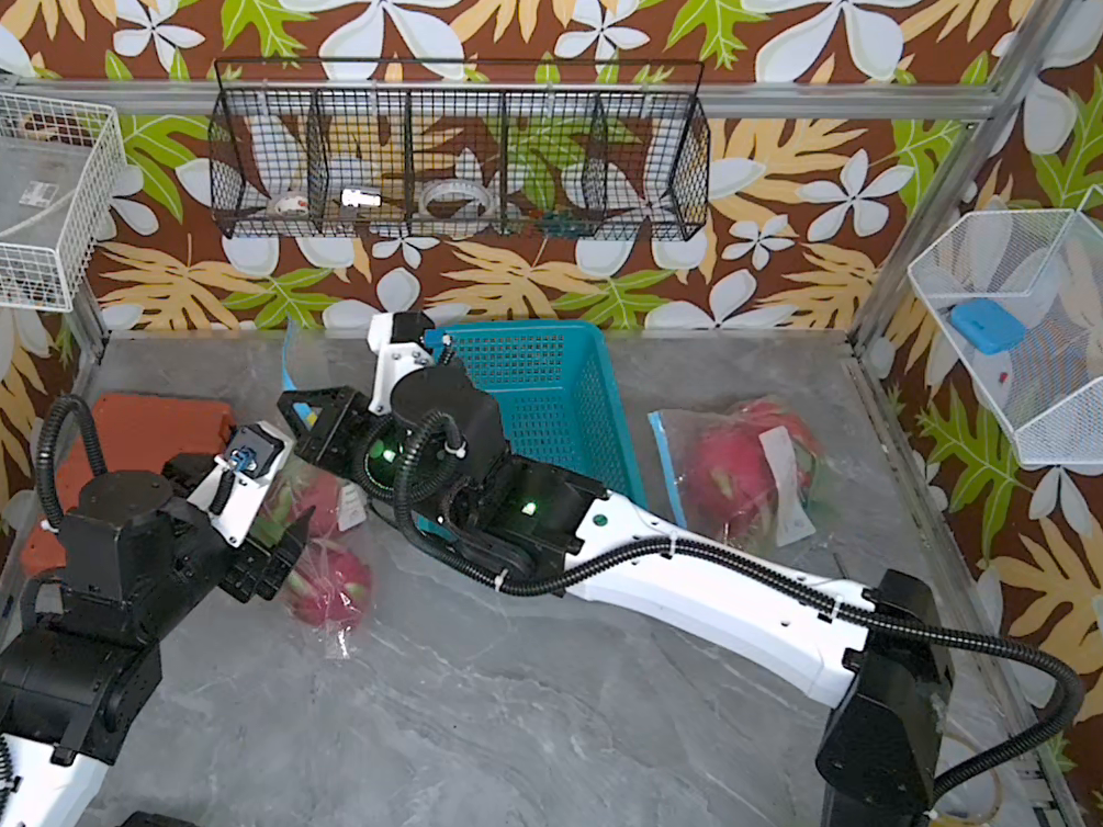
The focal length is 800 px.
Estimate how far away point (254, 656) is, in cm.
92.1
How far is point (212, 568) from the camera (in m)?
0.59
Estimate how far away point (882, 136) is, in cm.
100.1
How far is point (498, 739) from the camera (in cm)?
85.9
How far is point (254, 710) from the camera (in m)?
0.88
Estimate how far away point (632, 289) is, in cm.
119.8
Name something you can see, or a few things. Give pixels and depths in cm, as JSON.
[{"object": "blue sponge in basket", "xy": [988, 324], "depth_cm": 87.1}]
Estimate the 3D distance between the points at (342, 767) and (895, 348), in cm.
97.5
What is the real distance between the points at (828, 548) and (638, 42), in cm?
64.7
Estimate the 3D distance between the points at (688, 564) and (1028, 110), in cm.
80.9
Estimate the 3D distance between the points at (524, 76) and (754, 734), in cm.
78.2
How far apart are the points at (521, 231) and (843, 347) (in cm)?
60.6
